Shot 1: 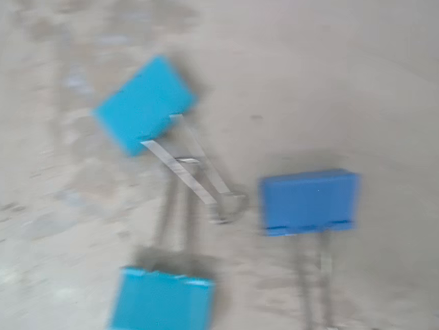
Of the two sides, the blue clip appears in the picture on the right.
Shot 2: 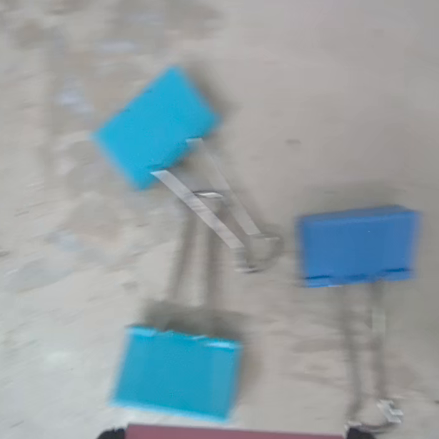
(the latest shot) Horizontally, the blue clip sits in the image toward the right.
